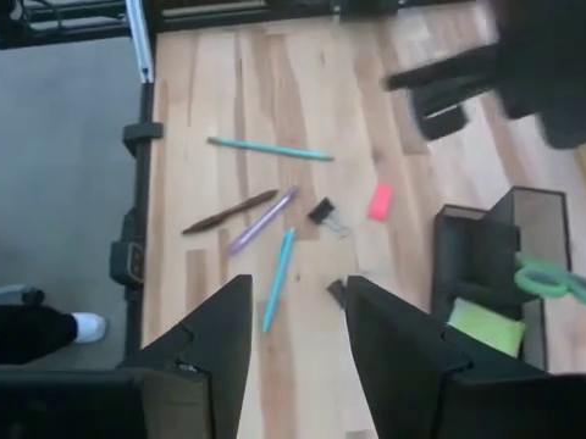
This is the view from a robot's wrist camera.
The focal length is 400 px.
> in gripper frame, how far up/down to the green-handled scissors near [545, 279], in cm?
The TCP, moving up or down in the gripper's frame to center on the green-handled scissors near [545, 279], needs to go 11.5 centimetres down.
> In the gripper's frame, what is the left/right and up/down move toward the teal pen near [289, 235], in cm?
The sideways and vertical offset from the gripper's axis to the teal pen near [289, 235] is 2.5 centimetres right and 14.5 centimetres down.
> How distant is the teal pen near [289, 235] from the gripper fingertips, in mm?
412 millimetres in a straight line.
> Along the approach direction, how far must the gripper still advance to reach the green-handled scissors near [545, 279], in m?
Close to 0.213 metres.
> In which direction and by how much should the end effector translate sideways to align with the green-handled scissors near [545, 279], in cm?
Roughly 24.1 centimetres right for the green-handled scissors near [545, 279].
